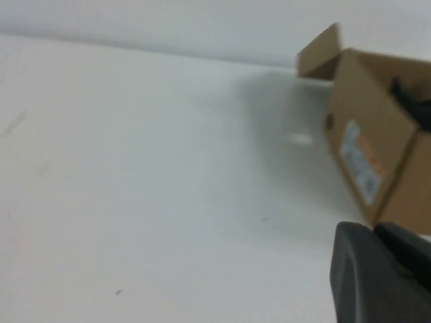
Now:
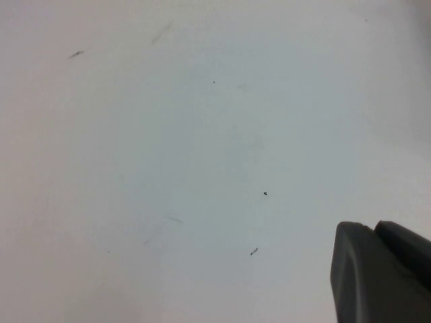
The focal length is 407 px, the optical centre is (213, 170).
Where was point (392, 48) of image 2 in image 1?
[231, 142]
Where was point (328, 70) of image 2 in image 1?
[177, 166]
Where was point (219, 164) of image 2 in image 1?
[69, 270]
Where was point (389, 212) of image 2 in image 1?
[217, 306]
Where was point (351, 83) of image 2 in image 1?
[195, 178]
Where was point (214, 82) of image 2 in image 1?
[69, 179]
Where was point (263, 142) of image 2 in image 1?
[113, 243]
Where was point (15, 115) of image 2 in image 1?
out of view
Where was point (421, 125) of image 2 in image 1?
[248, 218]
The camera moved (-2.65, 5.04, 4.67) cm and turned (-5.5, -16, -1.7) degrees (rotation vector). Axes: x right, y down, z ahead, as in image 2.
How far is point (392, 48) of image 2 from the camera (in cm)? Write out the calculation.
Same point in image 1: (231, 142)
Lens distortion: small
With the camera's turn undone = (231, 142) rotated by (5.5, 16, 1.7) degrees = (352, 102)
Shift in y = 102 - 48 = 54 px
Pixels from centre = 102 - 170 = -68 px
Depth = (focal length * move down - pixels from centre * move ahead) / shift = (407 * 5.04 - (-68) * 4.67) / 54 = (2051.28 - (-317.56)) / 54 = 2368.84 / 54 = 43.9 cm
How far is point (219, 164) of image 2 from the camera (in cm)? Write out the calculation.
Same point in image 1: (69, 270)
Lens distortion: small
With the camera's turn undone = (69, 270) rotated by (5.5, 16, 1.7) degrees = (188, 222)
Shift in y = 222 - 164 = 58 px
Pixels from centre = 222 - 170 = 52 px
Depth = (focal length * move down - pixels from centre * move ahead) / shift = (407 * 5.04 - 52 * 4.67) / 58 = (2051.28 - 242.84) / 58 = 1808.44 / 58 = 31.2 cm
